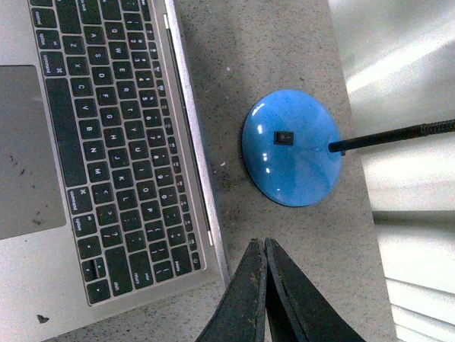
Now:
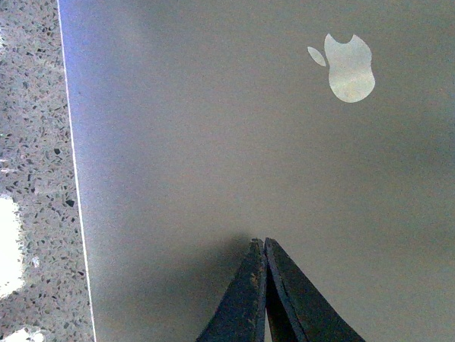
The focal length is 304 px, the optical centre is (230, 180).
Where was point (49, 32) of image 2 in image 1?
out of view
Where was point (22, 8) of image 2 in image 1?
out of view
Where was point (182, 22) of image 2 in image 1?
out of view
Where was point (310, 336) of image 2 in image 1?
on the gripper
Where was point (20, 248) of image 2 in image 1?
out of view
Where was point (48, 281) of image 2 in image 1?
out of view
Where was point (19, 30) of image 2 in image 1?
out of view
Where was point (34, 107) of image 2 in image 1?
out of view
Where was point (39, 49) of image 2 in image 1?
out of view
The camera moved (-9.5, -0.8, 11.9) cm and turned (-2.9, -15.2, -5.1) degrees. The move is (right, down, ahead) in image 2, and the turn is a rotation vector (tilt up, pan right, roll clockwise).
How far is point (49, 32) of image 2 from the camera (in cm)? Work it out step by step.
Same point in image 1: out of view, so can't triangulate
Depth by eye ≈ 12.7 cm
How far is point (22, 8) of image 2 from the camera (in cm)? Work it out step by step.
Same point in image 1: out of view, so can't triangulate
Depth by eye ≈ 12.9 cm
